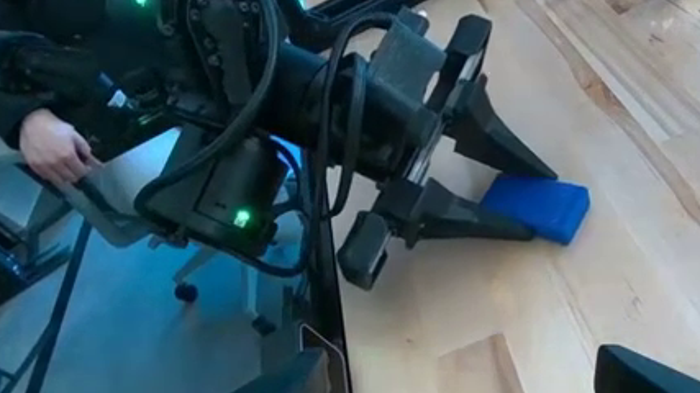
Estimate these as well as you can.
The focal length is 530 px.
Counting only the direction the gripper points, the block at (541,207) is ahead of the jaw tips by 8.8 inches.
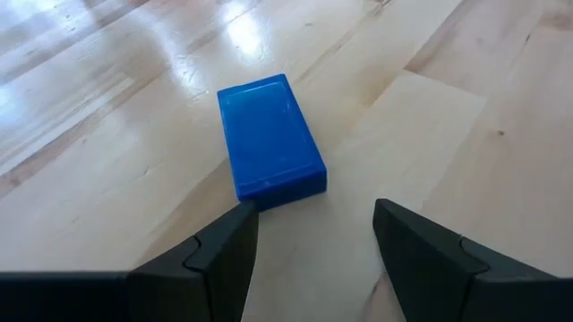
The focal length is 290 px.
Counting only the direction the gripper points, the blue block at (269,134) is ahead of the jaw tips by 0.8 inches.
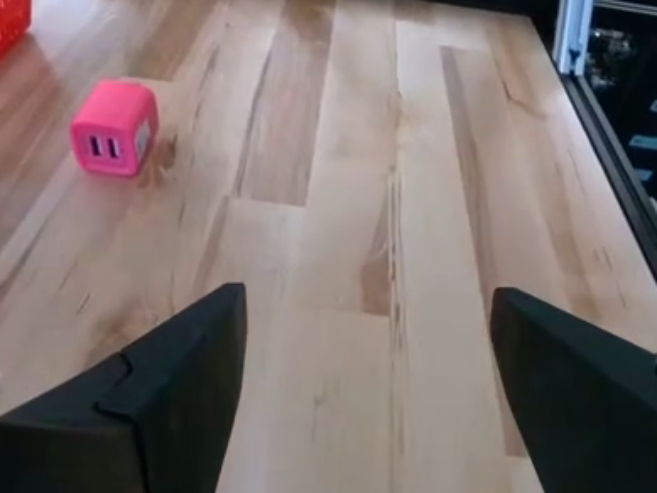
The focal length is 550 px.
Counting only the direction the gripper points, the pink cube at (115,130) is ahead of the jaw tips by 6.8 inches.
